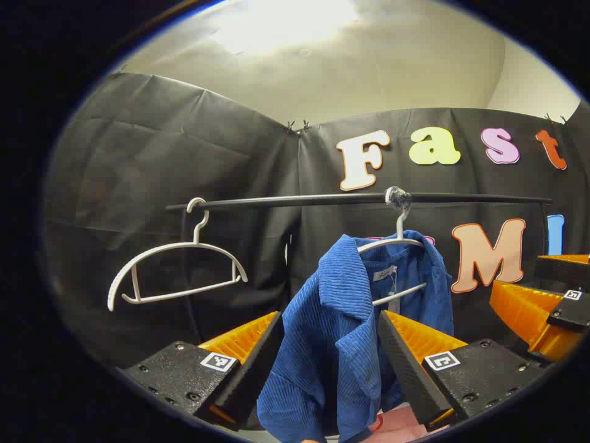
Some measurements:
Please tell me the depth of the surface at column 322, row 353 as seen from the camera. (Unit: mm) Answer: That's 150 mm.
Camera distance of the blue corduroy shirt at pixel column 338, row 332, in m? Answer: Around 0.155 m.
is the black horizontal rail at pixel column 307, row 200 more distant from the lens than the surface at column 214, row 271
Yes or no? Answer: no
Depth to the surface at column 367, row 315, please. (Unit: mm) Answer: It's 142 mm away.
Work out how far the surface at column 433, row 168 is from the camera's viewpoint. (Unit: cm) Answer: I'd say 64.6 cm.
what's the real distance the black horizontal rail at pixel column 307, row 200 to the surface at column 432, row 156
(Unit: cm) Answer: The distance is about 72.9 cm.
